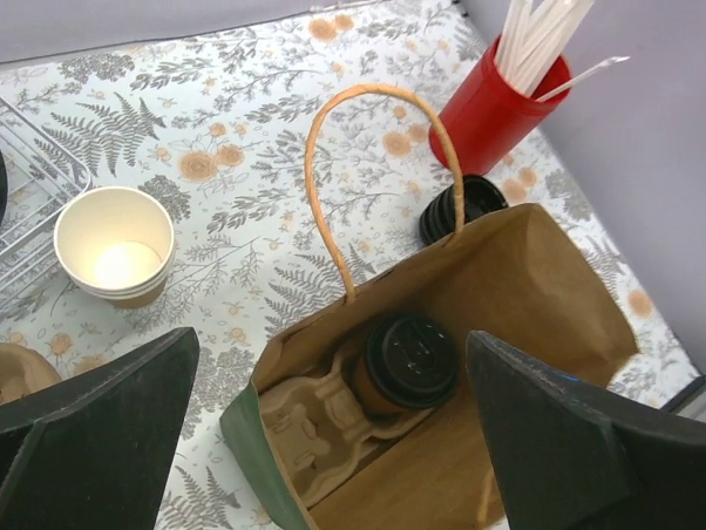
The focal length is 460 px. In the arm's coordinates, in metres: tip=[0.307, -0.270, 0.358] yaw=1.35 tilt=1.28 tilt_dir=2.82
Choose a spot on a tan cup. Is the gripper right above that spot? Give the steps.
Tan cup: at (113, 233)
Spot straight below the gripper: (231, 427)
Offset right in the image ~ -0.121 m
Offset up in the image ~ 0.146 m
Image right, in the arm's axes = (cos(yaw), sin(yaw)) = (cos(1.35), sin(1.35)) = (0.219, 0.976)
Image up, in the arm's axes = (-sin(yaw), cos(yaw)) = (-0.976, 0.219)
Move = offset right * image right + offset up * image up = -0.121 * (0.219, 0.976) + 0.146 * (-0.976, 0.219) = (-0.169, -0.086) m
Target = tip + move = (0.307, -0.270) + (-0.169, -0.086) = (0.138, -0.356) m
Length of the move = sqrt((-0.169)**2 + (-0.086)**2) = 0.190 m
Lined up (within 0.02 m)? 0.190 >= 0.02, so no
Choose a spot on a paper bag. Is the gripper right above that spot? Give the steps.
Paper bag: at (506, 276)
Spot straight below the gripper: (231, 427)
Offset right in the image ~ 0.165 m
Offset up in the image ~ 0.090 m
Image right, in the arm's axes = (cos(yaw), sin(yaw)) = (cos(1.35), sin(1.35)) = (0.219, 0.976)
Image up, in the arm's axes = (-sin(yaw), cos(yaw)) = (-0.976, 0.219)
Move = offset right * image right + offset up * image up = 0.165 * (0.219, 0.976) + 0.090 * (-0.976, 0.219) = (-0.052, 0.181) m
Target = tip + move = (0.307, -0.270) + (-0.052, 0.181) = (0.255, -0.089) m
Length of the move = sqrt((-0.052)**2 + 0.181**2) = 0.188 m
Lined up (within 0.02 m)? 0.188 >= 0.02, so no
